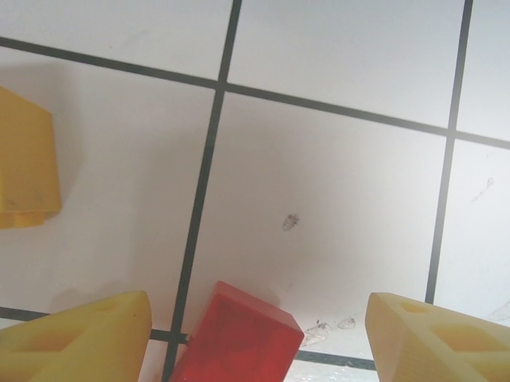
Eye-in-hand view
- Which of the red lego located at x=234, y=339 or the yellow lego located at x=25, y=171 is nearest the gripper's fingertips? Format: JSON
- {"answer": "red lego"}
